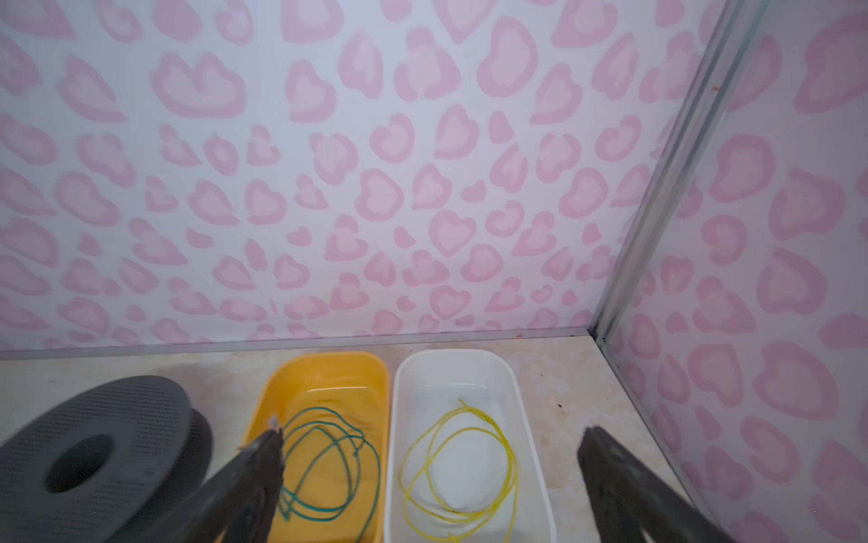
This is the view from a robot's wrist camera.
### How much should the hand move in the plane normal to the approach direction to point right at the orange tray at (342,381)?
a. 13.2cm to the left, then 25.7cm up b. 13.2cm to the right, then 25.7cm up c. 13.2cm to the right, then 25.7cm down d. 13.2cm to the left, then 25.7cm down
d. 13.2cm to the left, then 25.7cm down

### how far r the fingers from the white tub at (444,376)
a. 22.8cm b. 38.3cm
b. 38.3cm

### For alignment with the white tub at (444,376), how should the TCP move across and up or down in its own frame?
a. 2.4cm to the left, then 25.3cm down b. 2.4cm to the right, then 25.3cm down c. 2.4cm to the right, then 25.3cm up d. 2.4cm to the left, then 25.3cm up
b. 2.4cm to the right, then 25.3cm down

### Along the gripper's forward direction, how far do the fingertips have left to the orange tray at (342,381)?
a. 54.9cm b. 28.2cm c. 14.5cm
b. 28.2cm

